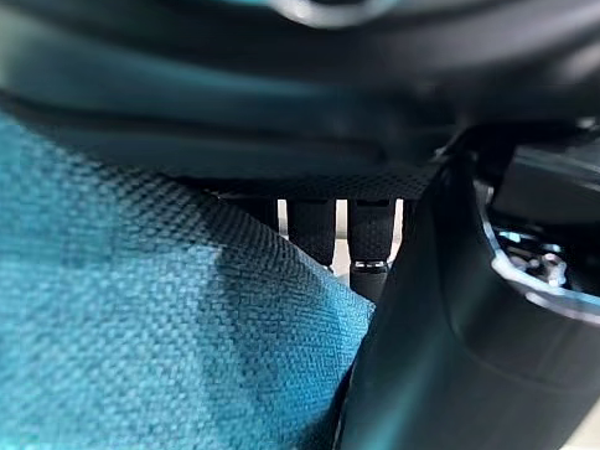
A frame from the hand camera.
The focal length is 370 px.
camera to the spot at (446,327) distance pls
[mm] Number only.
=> 58
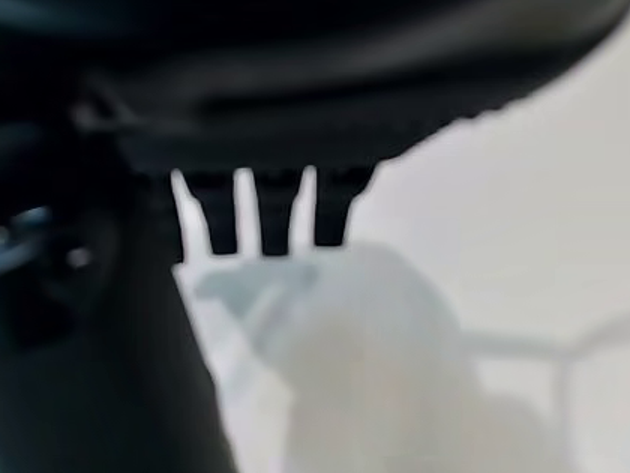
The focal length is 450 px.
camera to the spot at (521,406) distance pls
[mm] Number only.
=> 163
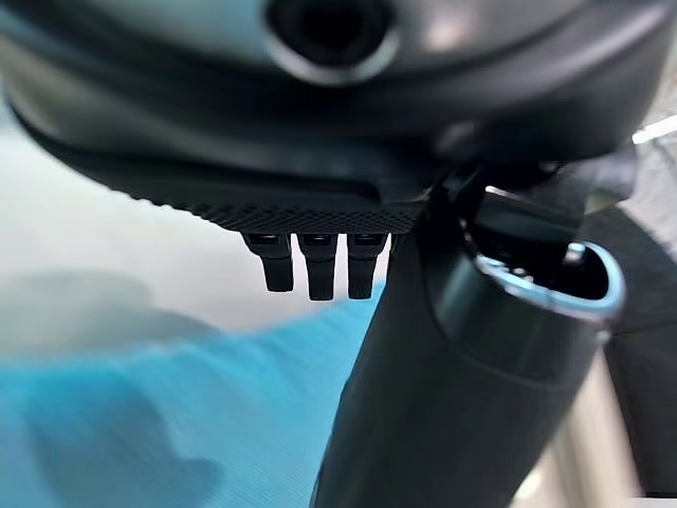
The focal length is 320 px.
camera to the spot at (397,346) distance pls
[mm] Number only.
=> 74
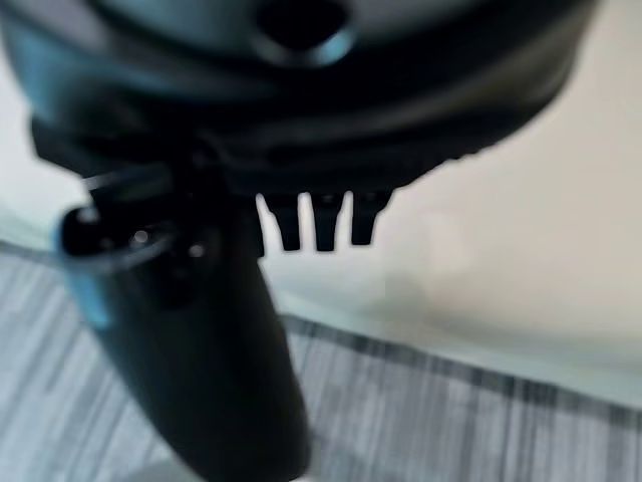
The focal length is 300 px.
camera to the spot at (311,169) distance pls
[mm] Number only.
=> 60
